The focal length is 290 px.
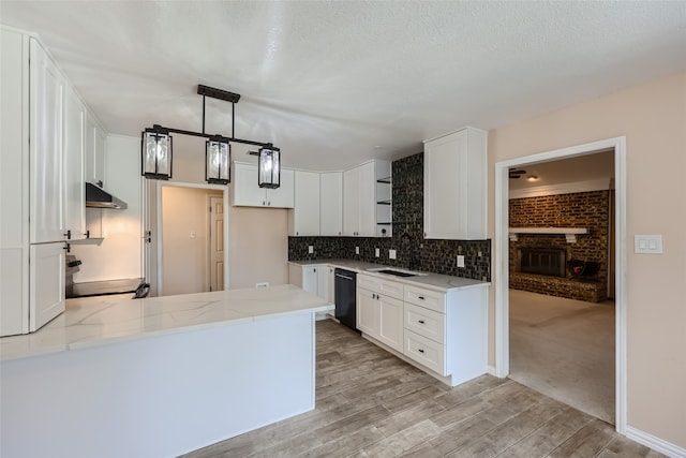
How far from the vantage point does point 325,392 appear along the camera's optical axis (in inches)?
99.1

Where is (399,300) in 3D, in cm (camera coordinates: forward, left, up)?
(310, -59, -76)

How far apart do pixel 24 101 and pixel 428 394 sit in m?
3.25

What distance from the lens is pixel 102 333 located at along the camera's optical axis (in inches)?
59.2

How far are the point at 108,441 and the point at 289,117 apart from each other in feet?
8.08

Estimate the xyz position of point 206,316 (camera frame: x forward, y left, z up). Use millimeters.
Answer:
(1768, 824, -530)

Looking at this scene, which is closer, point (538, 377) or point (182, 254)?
point (538, 377)

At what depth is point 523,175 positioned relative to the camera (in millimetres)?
5727

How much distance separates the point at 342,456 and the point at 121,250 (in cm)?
277

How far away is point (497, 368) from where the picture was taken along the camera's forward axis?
9.12 ft

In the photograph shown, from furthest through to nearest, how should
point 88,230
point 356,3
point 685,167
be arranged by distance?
point 88,230 > point 685,167 > point 356,3

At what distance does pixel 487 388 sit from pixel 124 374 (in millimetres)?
2743

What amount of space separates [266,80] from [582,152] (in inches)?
94.6

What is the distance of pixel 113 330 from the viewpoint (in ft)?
5.03

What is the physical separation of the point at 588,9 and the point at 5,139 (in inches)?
108

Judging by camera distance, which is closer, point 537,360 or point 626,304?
point 626,304

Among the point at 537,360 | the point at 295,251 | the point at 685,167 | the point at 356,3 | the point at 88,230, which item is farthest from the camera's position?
the point at 295,251

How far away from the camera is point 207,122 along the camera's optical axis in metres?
2.57

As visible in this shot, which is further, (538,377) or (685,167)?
(538,377)

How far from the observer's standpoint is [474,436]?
1.99 meters

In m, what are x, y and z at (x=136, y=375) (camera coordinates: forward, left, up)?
(1.70, 1.20, -0.85)

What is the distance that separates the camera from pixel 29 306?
145 cm

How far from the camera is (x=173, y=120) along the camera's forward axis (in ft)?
8.38
